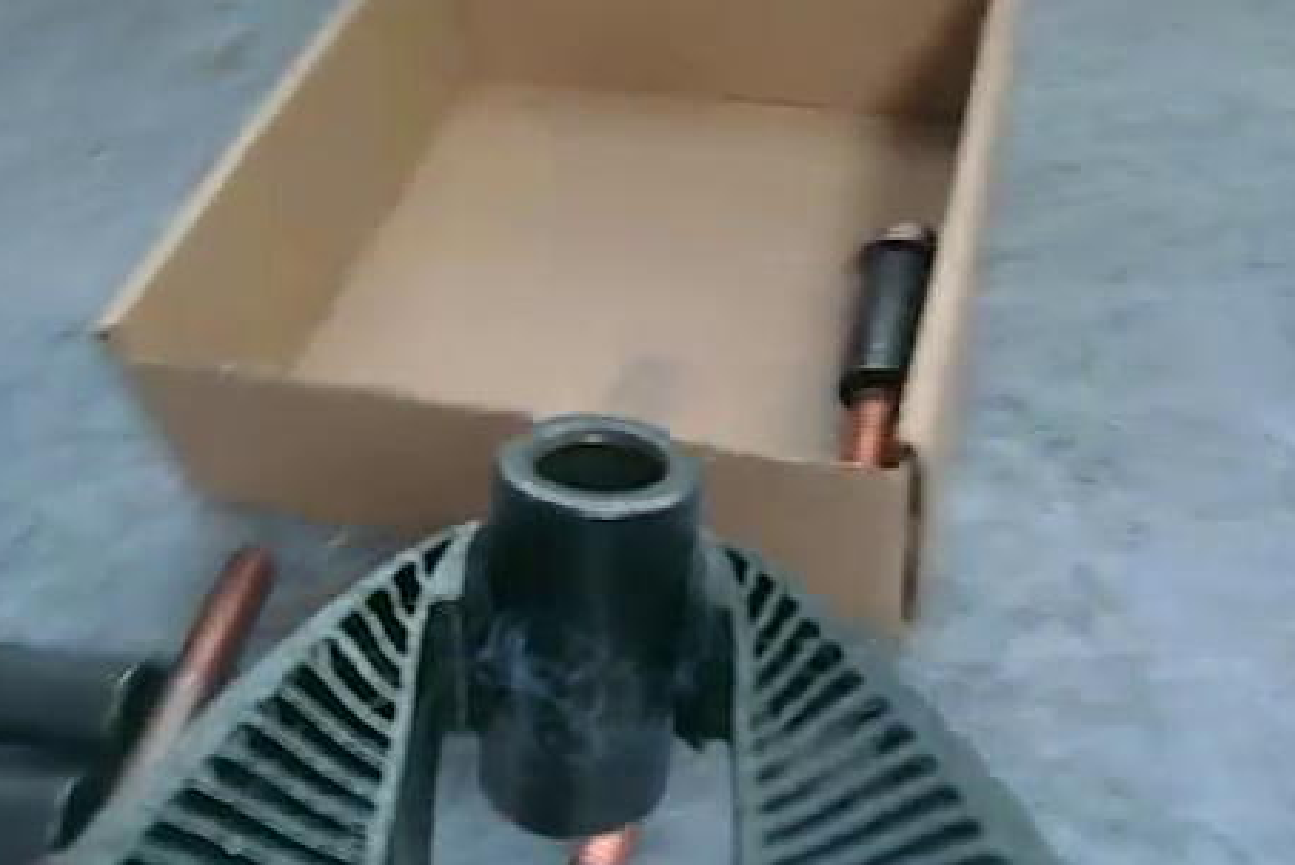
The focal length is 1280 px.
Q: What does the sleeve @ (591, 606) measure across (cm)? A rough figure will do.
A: The true width of the sleeve @ (591, 606) is 2cm.
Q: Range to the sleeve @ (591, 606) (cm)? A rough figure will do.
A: The sleeve @ (591, 606) lies at roughly 11cm from the camera.
